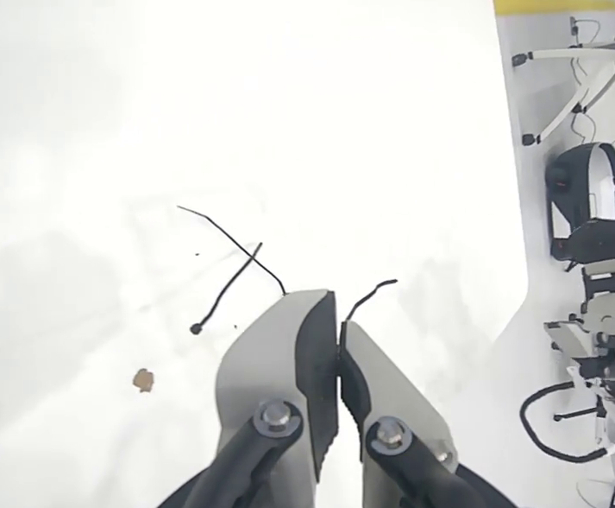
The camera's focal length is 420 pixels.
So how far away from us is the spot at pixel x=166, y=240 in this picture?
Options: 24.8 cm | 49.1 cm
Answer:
24.8 cm
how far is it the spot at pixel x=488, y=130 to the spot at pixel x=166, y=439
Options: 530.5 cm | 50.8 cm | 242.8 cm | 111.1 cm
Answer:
50.8 cm
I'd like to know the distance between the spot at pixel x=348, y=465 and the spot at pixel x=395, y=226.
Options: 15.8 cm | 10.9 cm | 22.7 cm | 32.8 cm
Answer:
22.7 cm
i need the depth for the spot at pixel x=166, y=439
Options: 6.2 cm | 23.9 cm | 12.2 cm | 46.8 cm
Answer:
23.9 cm
